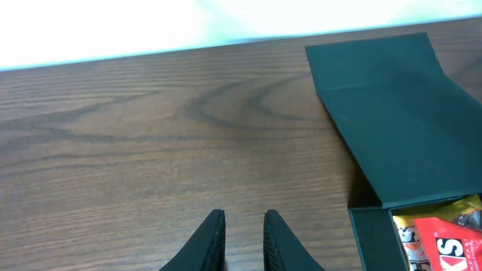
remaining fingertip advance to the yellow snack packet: 0.141 m.
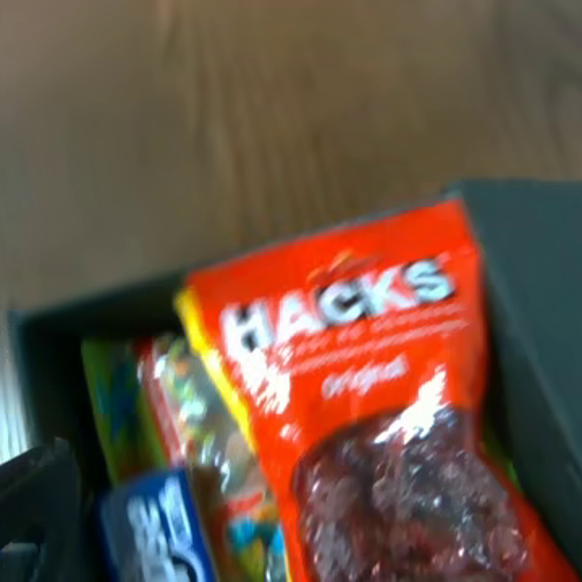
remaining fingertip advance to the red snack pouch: 0.102 m.
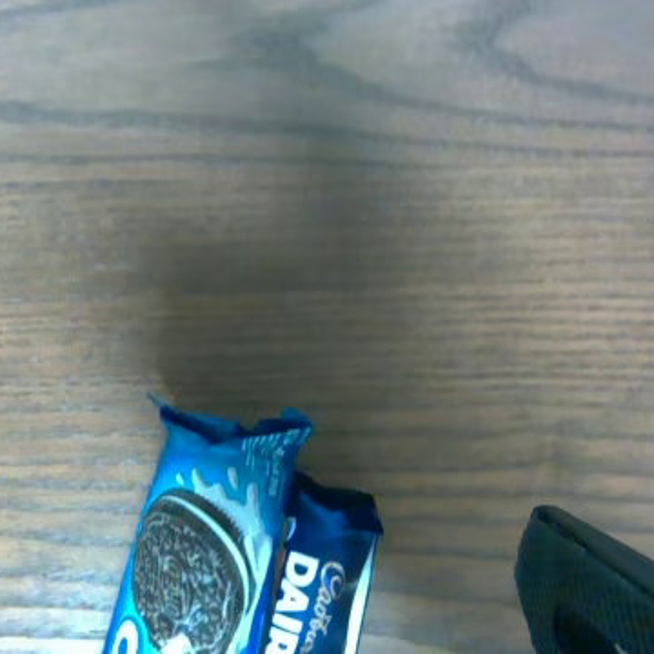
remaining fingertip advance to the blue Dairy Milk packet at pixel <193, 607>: 0.043 m.
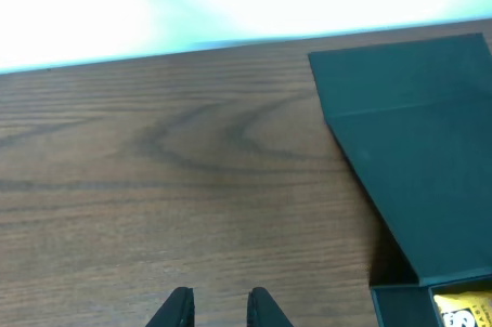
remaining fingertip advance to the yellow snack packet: 0.108 m.
